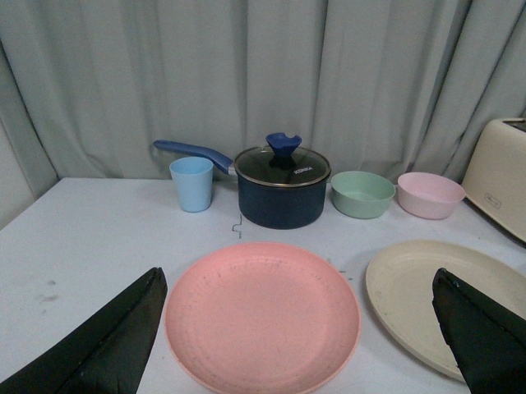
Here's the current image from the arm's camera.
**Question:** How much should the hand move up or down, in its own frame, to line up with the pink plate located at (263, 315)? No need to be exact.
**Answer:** 10 in down

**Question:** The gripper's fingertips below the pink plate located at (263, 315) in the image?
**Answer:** no

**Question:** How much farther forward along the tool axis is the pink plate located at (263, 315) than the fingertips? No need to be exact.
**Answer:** 8 in

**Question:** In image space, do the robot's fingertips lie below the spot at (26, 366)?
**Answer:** no

